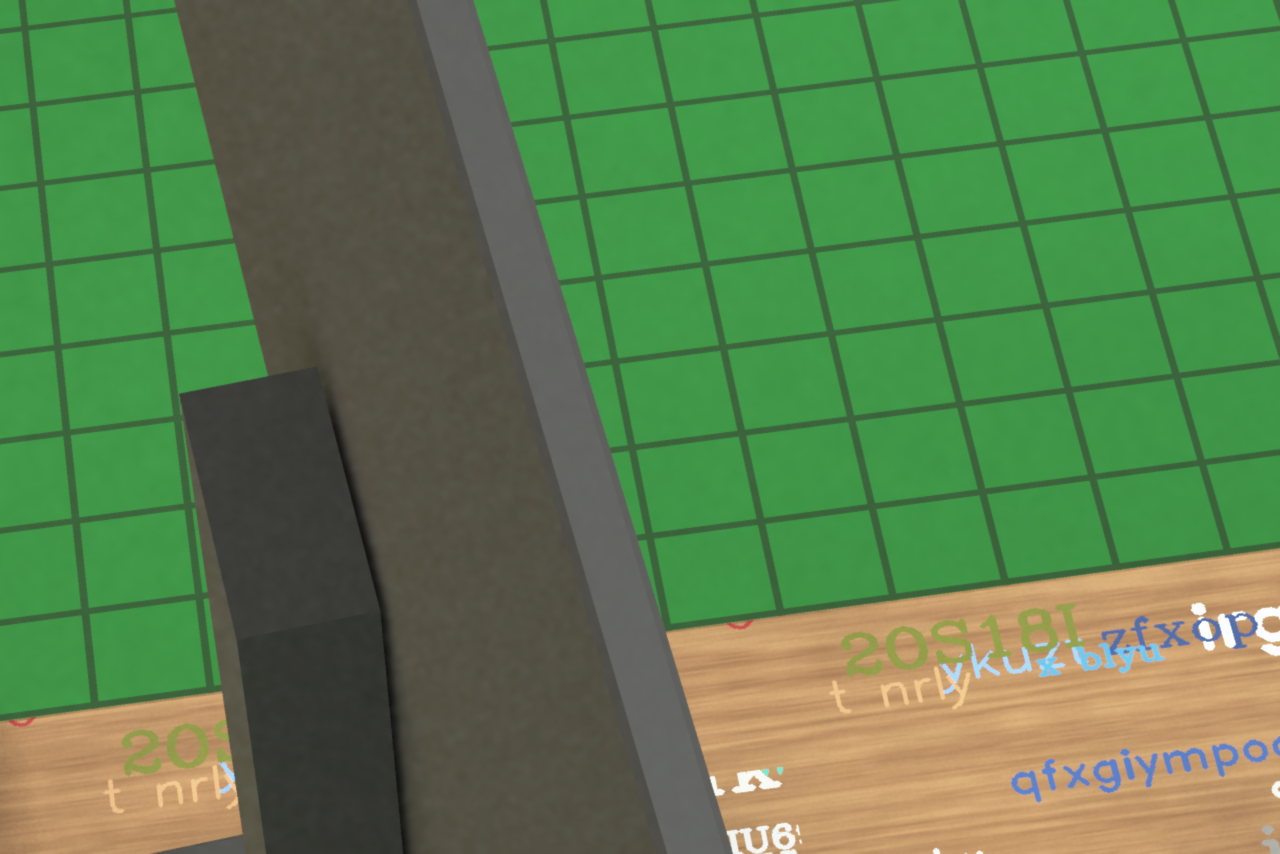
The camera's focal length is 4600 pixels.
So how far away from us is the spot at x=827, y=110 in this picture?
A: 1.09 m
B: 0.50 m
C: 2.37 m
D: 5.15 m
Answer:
C: 2.37 m
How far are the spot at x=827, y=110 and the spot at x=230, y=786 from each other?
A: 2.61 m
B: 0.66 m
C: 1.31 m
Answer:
C: 1.31 m
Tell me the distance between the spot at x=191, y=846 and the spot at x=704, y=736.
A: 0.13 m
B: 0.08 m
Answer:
A: 0.13 m
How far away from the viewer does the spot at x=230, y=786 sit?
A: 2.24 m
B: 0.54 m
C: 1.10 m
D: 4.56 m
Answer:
C: 1.10 m
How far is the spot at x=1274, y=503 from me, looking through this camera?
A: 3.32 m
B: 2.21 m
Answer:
B: 2.21 m
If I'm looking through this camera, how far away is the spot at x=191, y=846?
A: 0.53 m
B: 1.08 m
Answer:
B: 1.08 m
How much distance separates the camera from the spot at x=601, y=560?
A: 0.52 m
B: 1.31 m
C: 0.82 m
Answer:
A: 0.52 m
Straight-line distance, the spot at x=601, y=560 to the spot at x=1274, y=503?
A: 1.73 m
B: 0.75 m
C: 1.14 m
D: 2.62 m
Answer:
A: 1.73 m
